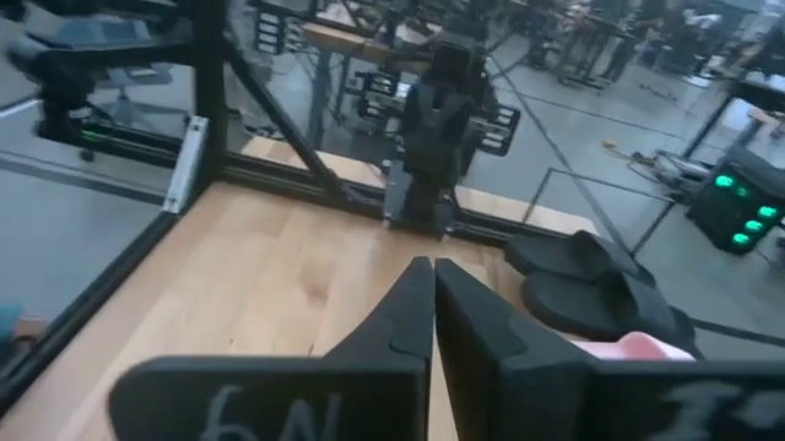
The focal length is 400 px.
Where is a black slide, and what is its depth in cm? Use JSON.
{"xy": [597, 311], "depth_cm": 50.4}
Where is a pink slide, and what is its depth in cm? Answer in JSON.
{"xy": [639, 347], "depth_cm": 46.0}
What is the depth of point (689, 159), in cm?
376.3
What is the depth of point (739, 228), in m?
2.827
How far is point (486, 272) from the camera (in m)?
0.640
